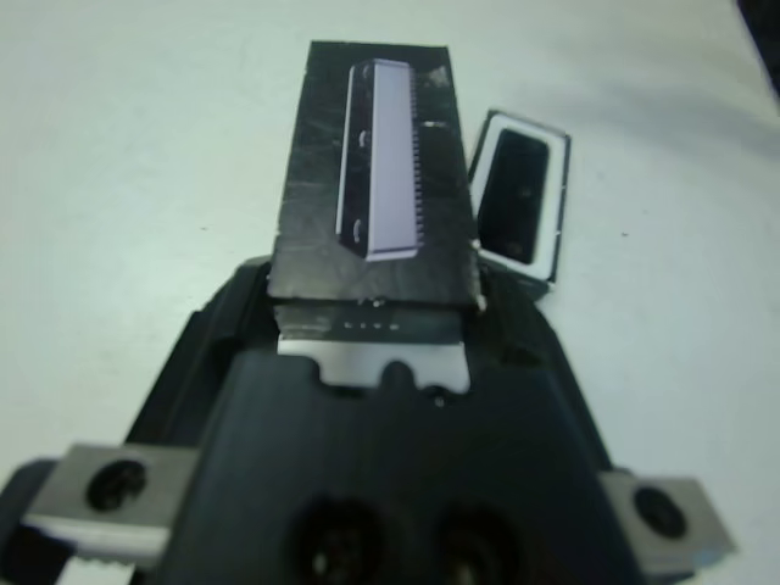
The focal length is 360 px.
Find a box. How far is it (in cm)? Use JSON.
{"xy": [374, 262], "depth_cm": 9.3}
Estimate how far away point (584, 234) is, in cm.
19.6
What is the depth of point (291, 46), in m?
0.24
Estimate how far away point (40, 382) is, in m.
0.13
